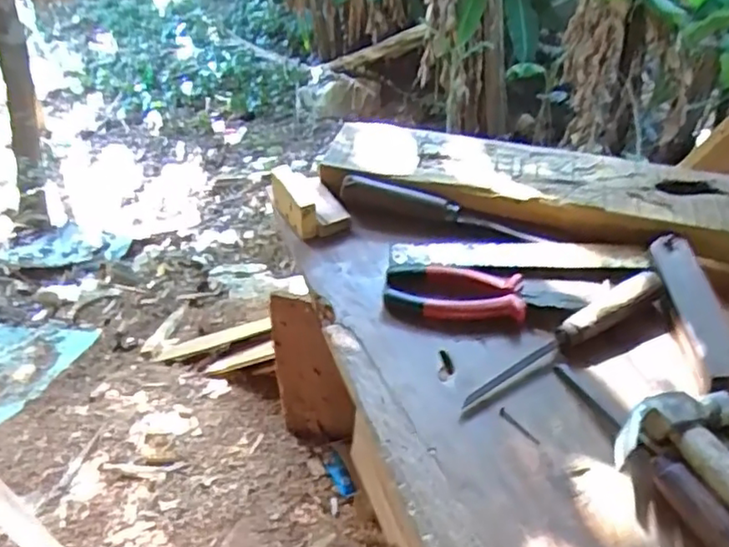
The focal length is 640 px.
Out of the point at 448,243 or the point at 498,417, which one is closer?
the point at 498,417

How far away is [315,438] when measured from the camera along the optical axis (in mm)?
1441

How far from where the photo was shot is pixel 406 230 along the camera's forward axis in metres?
0.706

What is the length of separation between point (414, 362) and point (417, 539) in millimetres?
159

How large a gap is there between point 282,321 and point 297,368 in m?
0.138

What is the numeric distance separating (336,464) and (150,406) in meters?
0.560

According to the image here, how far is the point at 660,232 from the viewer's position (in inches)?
25.64

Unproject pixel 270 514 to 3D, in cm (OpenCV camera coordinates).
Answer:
(-18.9, 48.3, 127.1)

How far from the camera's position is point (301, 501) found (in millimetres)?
1291

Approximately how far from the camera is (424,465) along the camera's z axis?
1.619ft

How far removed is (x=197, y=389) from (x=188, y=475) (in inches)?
13.86

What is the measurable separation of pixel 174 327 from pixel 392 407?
2065 mm

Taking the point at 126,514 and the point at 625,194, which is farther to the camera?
the point at 126,514

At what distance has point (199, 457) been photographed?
1408 millimetres

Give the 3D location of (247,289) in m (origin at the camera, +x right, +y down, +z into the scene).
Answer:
(-0.506, 0.069, 2.763)

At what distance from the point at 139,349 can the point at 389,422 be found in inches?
73.11

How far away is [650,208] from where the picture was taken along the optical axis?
2.184 feet

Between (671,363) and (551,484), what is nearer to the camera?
(551,484)

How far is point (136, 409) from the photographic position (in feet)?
5.290

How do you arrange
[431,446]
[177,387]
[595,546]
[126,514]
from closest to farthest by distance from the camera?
[595,546] < [431,446] < [126,514] < [177,387]

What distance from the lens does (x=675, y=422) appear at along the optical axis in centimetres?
47.8

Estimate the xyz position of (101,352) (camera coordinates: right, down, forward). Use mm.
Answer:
(-915, 276, 2215)

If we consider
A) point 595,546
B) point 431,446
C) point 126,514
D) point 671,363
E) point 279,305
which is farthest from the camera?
point 126,514
